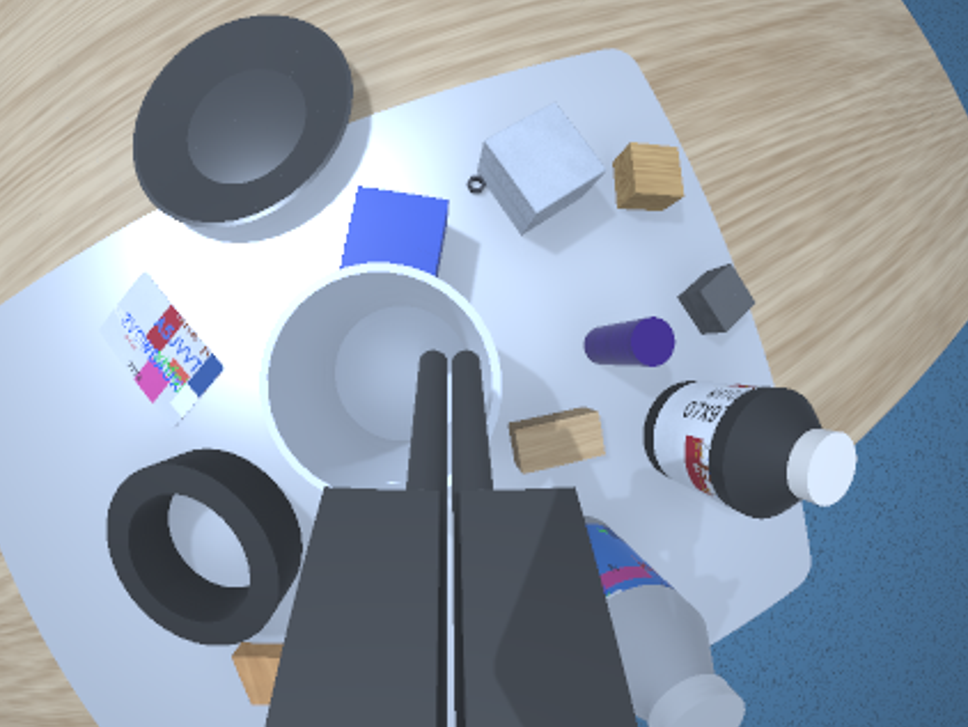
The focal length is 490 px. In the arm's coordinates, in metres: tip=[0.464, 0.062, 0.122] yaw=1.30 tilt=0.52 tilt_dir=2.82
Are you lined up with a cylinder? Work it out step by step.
Cylinder: pixel (631, 342)
Spot straight below the gripper: (442, 369)
Offset right in the picture ≈ 0.081 m
Offset up in the picture ≈ 0.013 m
Picture right, in the arm's axes = (cos(yaw), sin(yaw)) = (cos(1.30), sin(1.30)) = (0.267, 0.964)
Picture up, in the arm's axes = (-sin(yaw), cos(yaw)) = (-0.964, 0.267)
Move = offset right × picture right + offset up × picture up = 0.081 × (0.267, 0.964) + 0.013 × (-0.964, 0.267) = (0.009, 0.082) m
Goal = tip + move = (0.464, 0.062) + (0.009, 0.082) = (0.473, 0.144) m
Length of the move = √(0.009² + 0.082²) = 0.082 m
Lined up (within 0.02 m)? 0.082 ≥ 0.02, so no
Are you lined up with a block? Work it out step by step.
Block: pixel (556, 439)
Spot straight below the gripper: (442, 369)
Offset right in the picture ≈ 0.057 m
Offset up in the picture ≈ -0.035 m
Picture right, in the arm's axes = (cos(yaw), sin(yaw)) = (cos(1.30), sin(1.30)) = (0.267, 0.964)
Picture up, in the arm's axes = (-sin(yaw), cos(yaw)) = (-0.964, 0.267)
Move = offset right × picture right + offset up × picture up = 0.057 × (0.267, 0.964) + (-0.035) × (-0.964, 0.267) = (0.049, 0.046) m
Goal = tip + move = (0.464, 0.062) + (0.049, 0.046) = (0.513, 0.108) m
Length of the move = √(0.049² + 0.046²) = 0.067 m
Lined up (within 0.02 m)? 0.067 ≥ 0.02, so no
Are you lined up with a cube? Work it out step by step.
Cube: pixel (395, 230)
Spot straight below the gripper: (442, 369)
Offset right in the picture ≈ -0.023 m
Offset up in the picture ≈ 0.067 m
Picture right, in the arm's axes = (cos(yaw), sin(yaw)) = (cos(1.30), sin(1.30)) = (0.267, 0.964)
Picture up, in the arm's axes = (-sin(yaw), cos(yaw)) = (-0.964, 0.267)
Move = offset right × picture right + offset up × picture up = -0.023 × (0.267, 0.964) + 0.067 × (-0.964, 0.267) = (-0.071, -0.004) m
Goal = tip + move = (0.464, 0.062) + (-0.071, -0.004) = (0.393, 0.058) m
Length of the move = √((-0.071)² + (-0.004)²) = 0.071 m
Lined up (within 0.02 m)? 0.071 ≥ 0.02, so no
